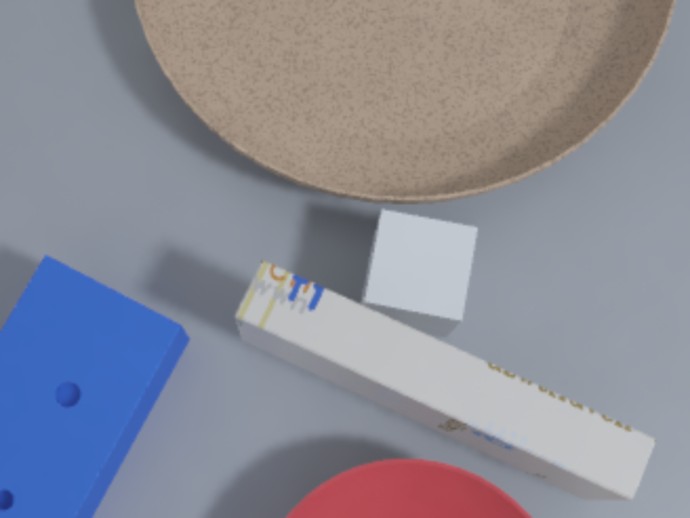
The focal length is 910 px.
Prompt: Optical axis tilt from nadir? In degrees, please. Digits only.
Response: 15

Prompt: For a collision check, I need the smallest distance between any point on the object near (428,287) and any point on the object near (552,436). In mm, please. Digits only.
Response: 5

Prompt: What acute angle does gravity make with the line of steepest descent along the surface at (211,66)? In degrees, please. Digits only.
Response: 68

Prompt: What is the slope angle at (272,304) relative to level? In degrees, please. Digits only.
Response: 0

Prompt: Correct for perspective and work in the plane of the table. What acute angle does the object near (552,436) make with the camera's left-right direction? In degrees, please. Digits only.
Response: 24

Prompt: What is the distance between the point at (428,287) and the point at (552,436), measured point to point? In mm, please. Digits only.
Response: 67

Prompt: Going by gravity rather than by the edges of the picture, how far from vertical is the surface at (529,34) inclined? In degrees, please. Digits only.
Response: 90

